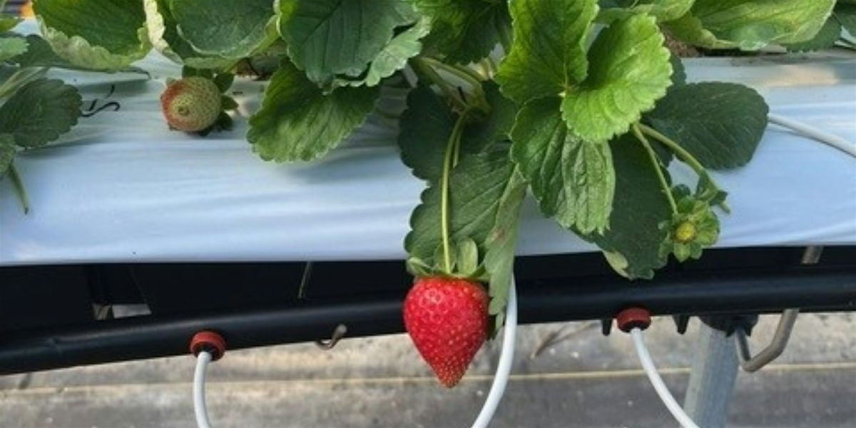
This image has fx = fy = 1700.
> Looking at the ripe red strawberry at pixel (446, 324), how wide is it? Measure in cm. Just the number.
3.1
> Looking at the strawberry stem at pixel (445, 187), how wide is it? Measure in cm. Just the number.
0.3
> What would the serrated green leaf at pixel (504, 247) measure tip to tip? Measure in cm. Just the number.
6.3
> I'm wondering how far the strawberry stem at pixel (445, 187) is from the ripe red strawberry at pixel (446, 324). Measure in cm. Just the number.
5.9
